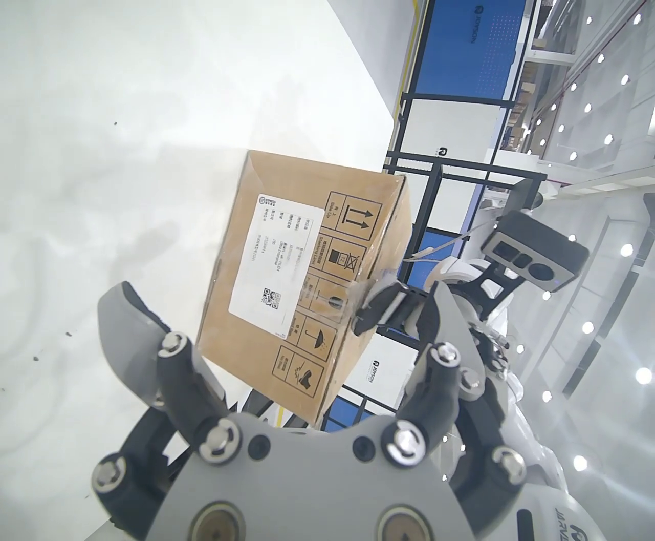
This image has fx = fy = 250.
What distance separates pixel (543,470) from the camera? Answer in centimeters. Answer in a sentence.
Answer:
From the viewpoint of this photo, pixel (543,470) is 46.9 centimeters away.
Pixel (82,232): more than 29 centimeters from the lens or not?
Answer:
No
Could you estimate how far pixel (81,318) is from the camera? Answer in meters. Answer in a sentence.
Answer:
Pixel (81,318) is at a depth of 0.166 meters.
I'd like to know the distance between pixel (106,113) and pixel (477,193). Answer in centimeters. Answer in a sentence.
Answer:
The estimated distance from pixel (477,193) to pixel (106,113) is 312.5 centimeters.
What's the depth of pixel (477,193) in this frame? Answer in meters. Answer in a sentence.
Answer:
Pixel (477,193) is at a depth of 2.530 meters.
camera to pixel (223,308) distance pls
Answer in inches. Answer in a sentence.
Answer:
In camera coordinates, pixel (223,308) has a depth of 10.3 inches.
